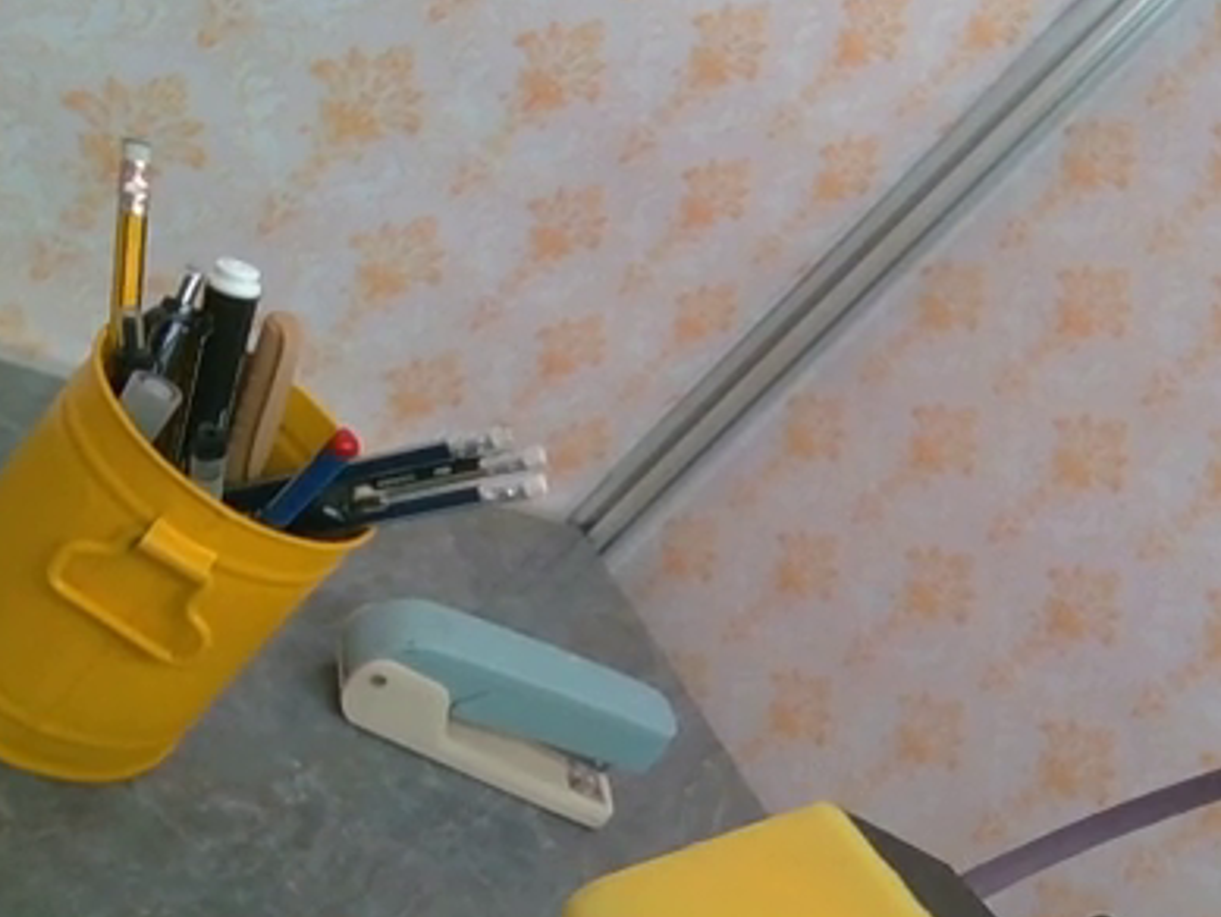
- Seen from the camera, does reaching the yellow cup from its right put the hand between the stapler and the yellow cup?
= yes
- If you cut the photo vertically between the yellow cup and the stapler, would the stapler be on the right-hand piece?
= yes
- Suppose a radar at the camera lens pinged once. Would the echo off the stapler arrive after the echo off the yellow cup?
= yes
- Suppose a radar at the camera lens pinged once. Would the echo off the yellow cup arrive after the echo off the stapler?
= no
